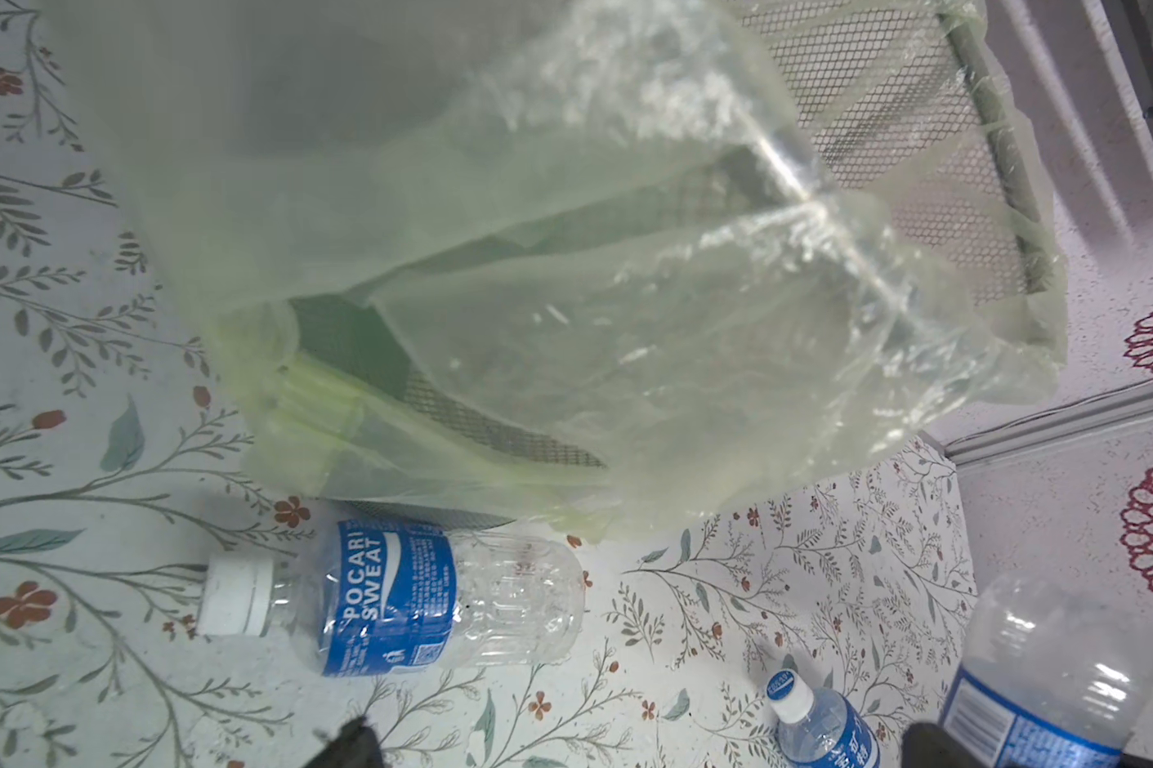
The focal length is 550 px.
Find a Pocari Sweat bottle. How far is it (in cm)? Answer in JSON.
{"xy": [413, 598], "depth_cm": 23.1}
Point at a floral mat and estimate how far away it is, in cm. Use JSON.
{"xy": [676, 602], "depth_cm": 40.1}
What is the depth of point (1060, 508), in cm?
76.4
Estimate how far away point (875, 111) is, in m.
0.261
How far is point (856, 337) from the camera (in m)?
0.101
